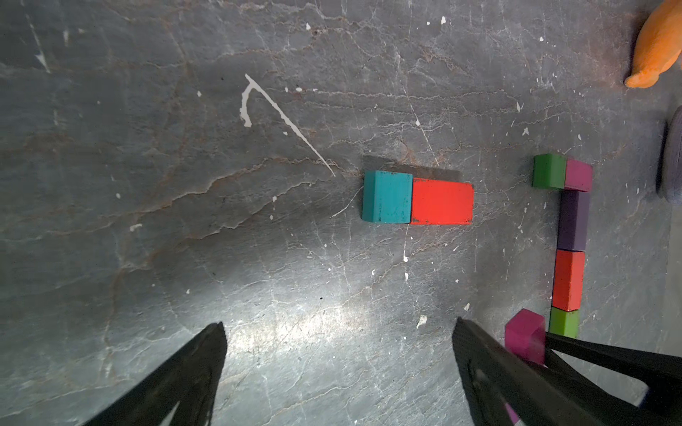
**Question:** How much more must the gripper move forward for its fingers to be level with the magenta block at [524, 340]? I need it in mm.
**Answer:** 44 mm.

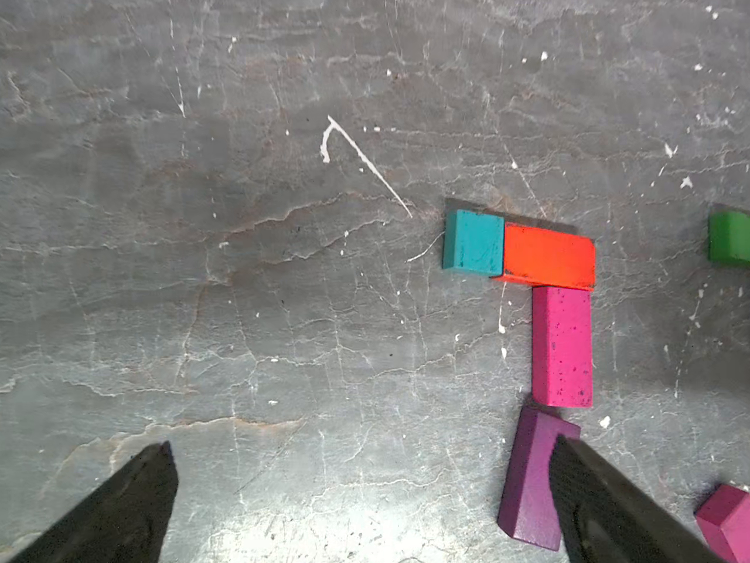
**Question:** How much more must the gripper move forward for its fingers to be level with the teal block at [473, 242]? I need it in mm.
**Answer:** 130 mm.

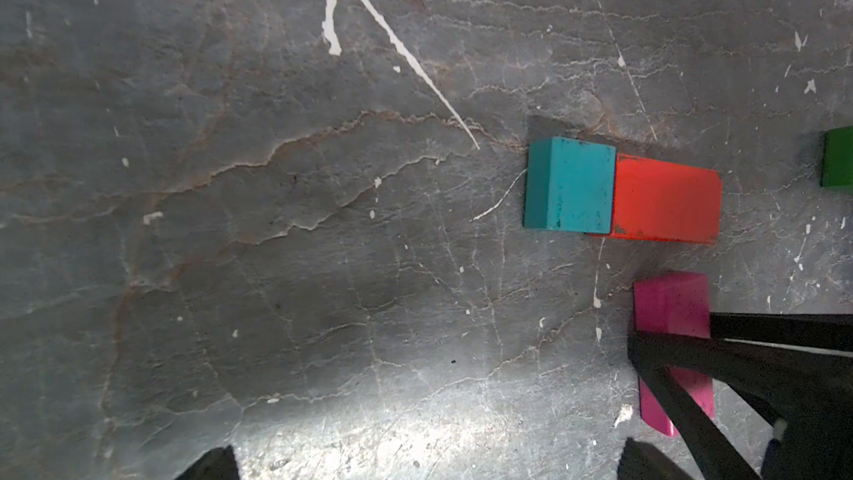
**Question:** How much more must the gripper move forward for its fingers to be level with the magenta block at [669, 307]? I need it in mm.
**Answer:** 74 mm.

